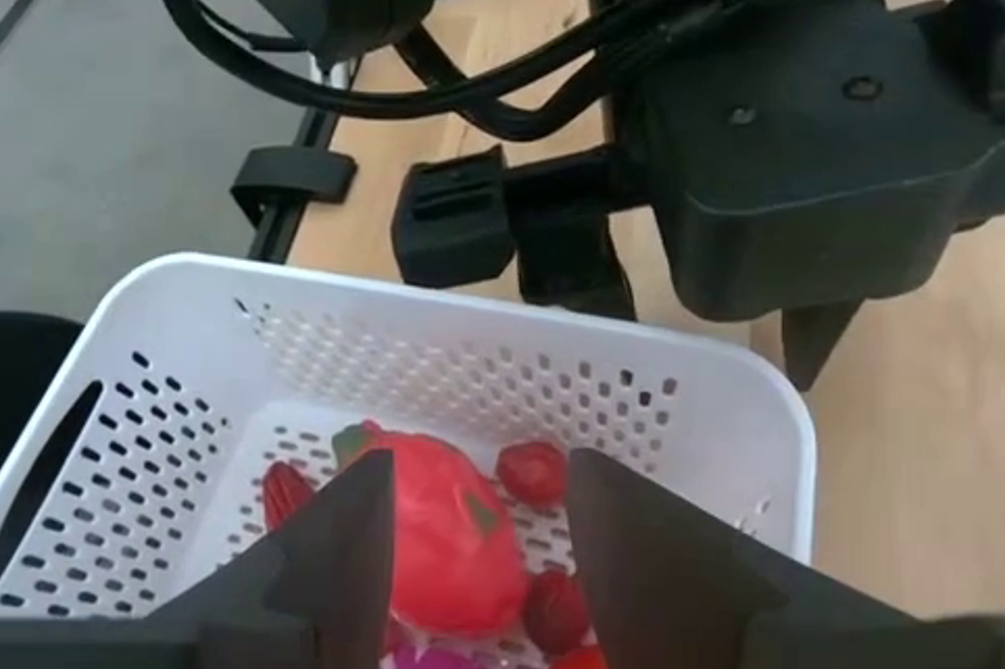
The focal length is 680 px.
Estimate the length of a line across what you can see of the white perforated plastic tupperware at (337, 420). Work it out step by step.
Physical size ≈ 20.2 cm
Edges: (14, 447), (790, 384)
Apparent size = √((790 − 14)² + (447 − 384)²) = 779 px
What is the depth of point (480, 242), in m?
0.176
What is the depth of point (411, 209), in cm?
18.6
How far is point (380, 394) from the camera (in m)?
0.247
